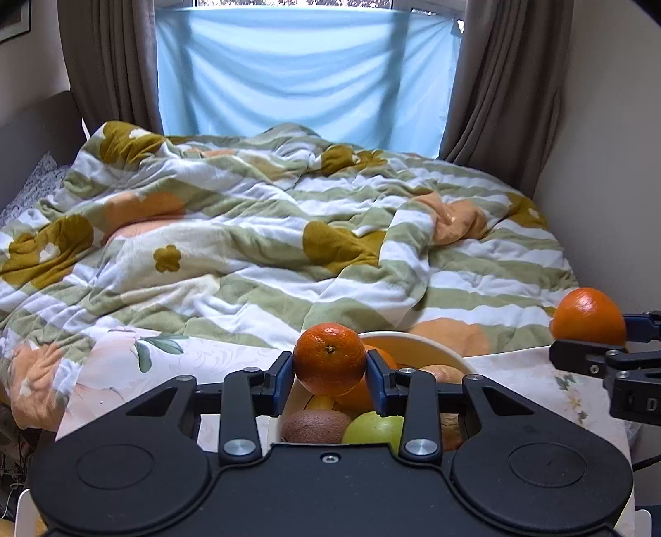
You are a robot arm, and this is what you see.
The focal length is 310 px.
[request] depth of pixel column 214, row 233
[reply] It's 0.619 meters away.
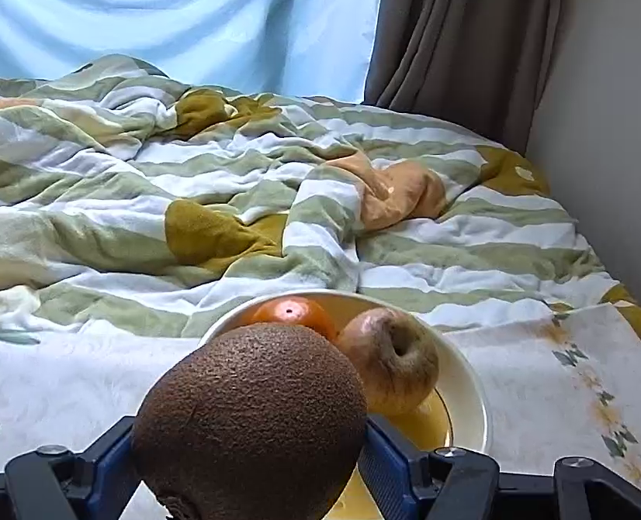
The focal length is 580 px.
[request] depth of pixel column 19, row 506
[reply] It's 0.075 meters away.
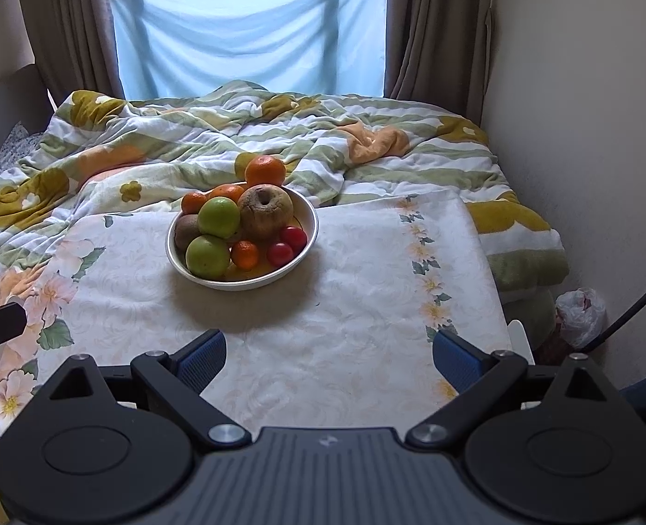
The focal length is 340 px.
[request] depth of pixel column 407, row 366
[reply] It's 0.331 meters away.
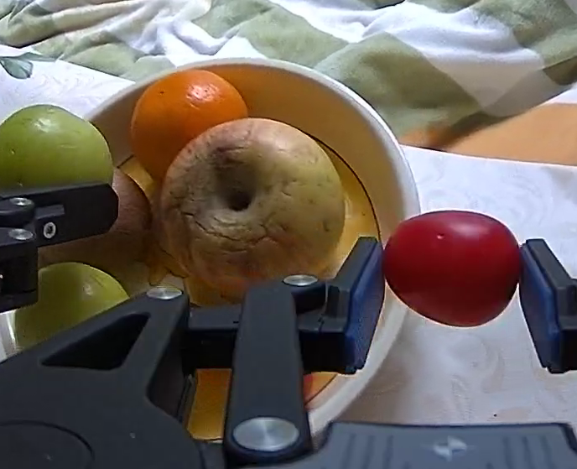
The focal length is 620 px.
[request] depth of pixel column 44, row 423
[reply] It's 0.066 meters away.
